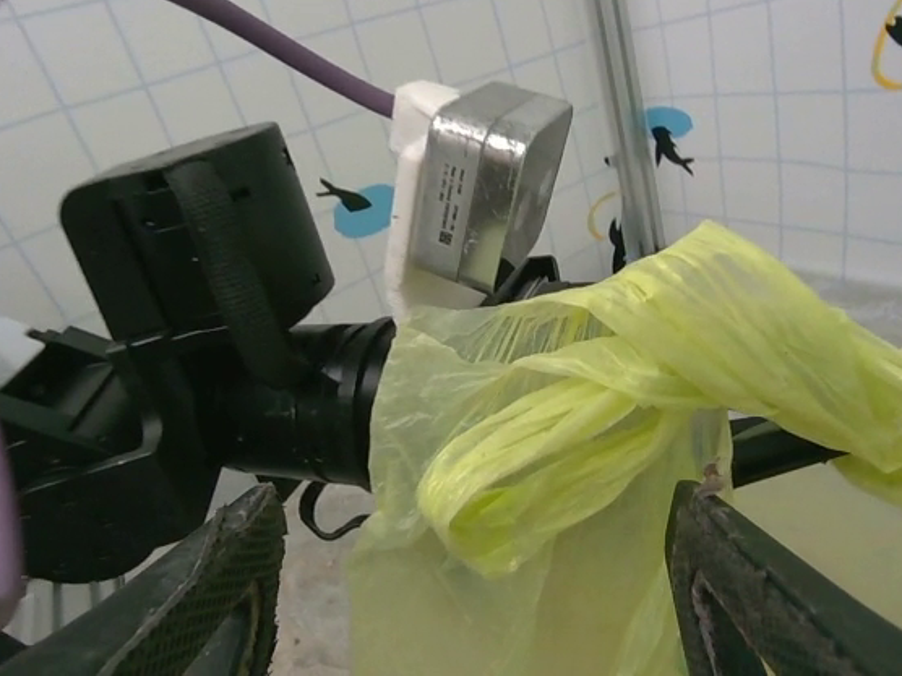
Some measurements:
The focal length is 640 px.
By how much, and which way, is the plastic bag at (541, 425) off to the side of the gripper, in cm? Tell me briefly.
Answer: 1.2 cm right or so.
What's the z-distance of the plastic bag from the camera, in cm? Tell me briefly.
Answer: Somewhere near 11.3 cm.
